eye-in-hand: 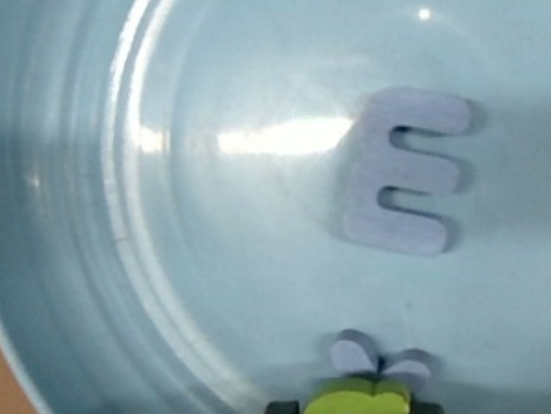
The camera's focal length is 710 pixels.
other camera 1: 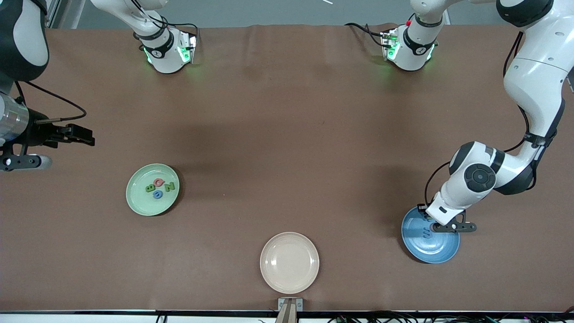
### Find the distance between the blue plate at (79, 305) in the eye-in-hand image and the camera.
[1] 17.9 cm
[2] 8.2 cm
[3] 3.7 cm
[1]

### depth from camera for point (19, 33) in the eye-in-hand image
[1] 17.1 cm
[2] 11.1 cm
[1]

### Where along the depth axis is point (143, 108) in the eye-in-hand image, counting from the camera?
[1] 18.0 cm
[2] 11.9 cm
[1]

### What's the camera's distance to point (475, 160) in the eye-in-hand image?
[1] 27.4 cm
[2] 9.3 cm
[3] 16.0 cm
[3]

